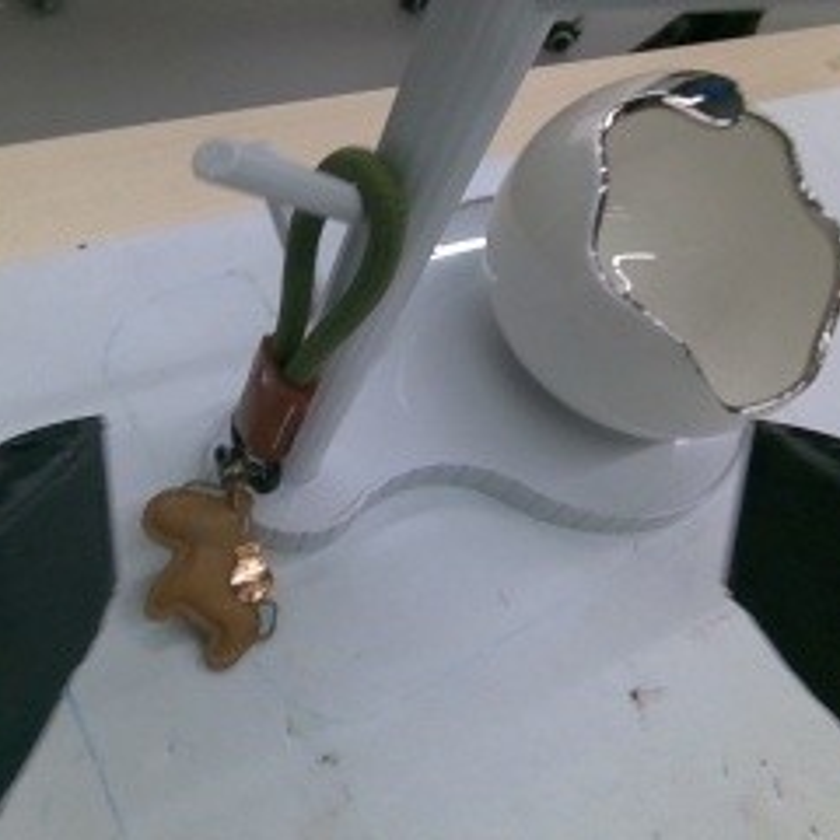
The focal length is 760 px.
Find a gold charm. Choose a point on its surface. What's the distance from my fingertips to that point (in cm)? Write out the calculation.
Where the fingertips would meet: at (411, 470), depth: about 11.4 cm
Gold charm: at (215, 582), depth: about 23.7 cm
Ahead = object depth - fingertip depth = 23.7 - 11.4 = 12.3 cm
Right of the fingertips: about -5.1 cm
Down from the fingertips: about 4.3 cm
Straight-line distance = sqrt(ahead^2 + right^2 + down^2) = sqrt(12.3^2 + (-5.1)^2 + 4.3^2) = 14.0 cm
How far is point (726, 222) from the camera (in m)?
0.307
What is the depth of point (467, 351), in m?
0.308
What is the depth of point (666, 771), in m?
0.257
